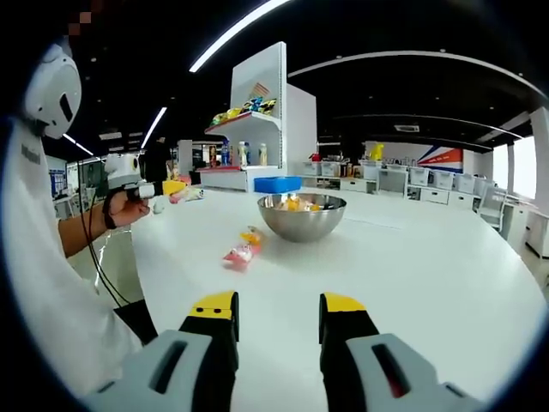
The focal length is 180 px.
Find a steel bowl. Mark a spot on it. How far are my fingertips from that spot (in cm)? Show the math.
Where the fingertips would meet: pixel (297, 280), depth: about 12.8 cm
Steel bowl: pixel (301, 216), depth: about 31.7 cm
Forward = object depth - fingertip depth = 31.7 - 12.8 = 18.9 cm
Right of the fingertips: about 2.2 cm
Down from the fingertips: about -3.8 cm
Straight-line distance = sqrt(forward^2 + right^2 + down^2) = sqrt(18.9^2 + 2.2^2 + (-3.8)^2) = 19.4 cm
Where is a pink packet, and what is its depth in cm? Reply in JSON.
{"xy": [237, 254], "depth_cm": 30.3}
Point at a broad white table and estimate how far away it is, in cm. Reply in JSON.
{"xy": [412, 257], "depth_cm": 28.9}
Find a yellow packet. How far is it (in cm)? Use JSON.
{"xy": [250, 233], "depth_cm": 38.1}
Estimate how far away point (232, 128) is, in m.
1.342
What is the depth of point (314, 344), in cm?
14.2
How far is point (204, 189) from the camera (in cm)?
140.6
